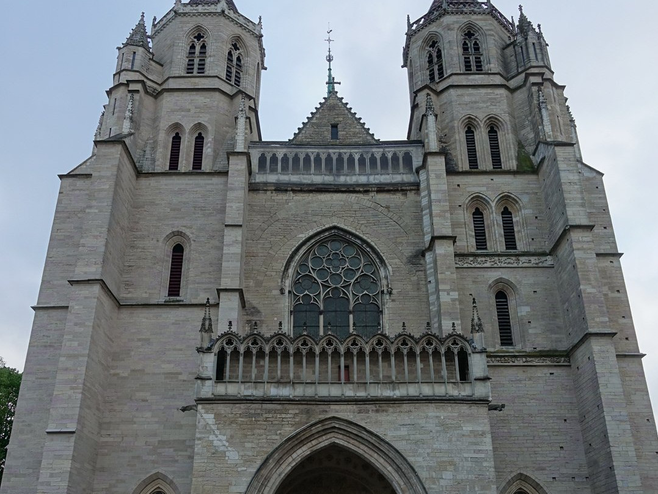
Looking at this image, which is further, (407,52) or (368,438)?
(407,52)

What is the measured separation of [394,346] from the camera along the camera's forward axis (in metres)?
15.9

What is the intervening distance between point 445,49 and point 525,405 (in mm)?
13850

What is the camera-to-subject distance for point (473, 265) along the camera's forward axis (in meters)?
20.5

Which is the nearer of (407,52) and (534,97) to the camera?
(534,97)

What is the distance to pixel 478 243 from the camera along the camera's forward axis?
21.5m

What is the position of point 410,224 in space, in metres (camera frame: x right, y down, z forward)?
(2.61, -0.71, 21.59)

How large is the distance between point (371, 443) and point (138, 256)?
983 centimetres

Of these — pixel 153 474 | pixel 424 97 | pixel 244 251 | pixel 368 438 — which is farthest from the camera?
pixel 424 97

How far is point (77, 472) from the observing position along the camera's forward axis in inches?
642

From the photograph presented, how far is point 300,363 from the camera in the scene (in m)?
16.0

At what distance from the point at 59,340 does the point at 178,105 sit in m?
9.15

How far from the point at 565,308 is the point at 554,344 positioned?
3.59 ft

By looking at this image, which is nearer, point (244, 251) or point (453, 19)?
point (244, 251)

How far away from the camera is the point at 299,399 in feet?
49.6

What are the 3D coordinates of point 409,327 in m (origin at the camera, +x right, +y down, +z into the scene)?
(2.38, 2.38, 20.00)

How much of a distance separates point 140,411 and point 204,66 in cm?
1312

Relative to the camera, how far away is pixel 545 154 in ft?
71.1

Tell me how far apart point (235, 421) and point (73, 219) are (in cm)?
1025

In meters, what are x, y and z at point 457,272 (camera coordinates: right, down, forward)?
(3.88, 0.76, 20.37)

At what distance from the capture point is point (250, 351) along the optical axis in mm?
15930

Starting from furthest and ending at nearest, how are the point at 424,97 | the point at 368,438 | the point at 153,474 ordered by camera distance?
the point at 424,97
the point at 153,474
the point at 368,438

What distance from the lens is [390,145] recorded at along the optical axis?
2316 cm
